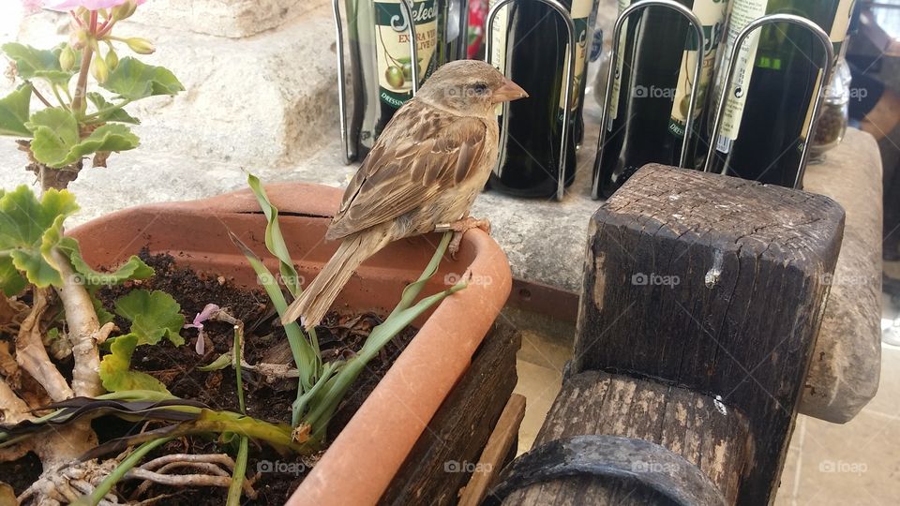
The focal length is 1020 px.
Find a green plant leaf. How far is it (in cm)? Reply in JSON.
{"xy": [67, 141], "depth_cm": 38.5}
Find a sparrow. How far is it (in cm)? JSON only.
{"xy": [416, 176], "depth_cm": 47.2}
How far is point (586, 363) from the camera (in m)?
0.397
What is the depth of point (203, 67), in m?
0.650
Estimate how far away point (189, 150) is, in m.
0.655
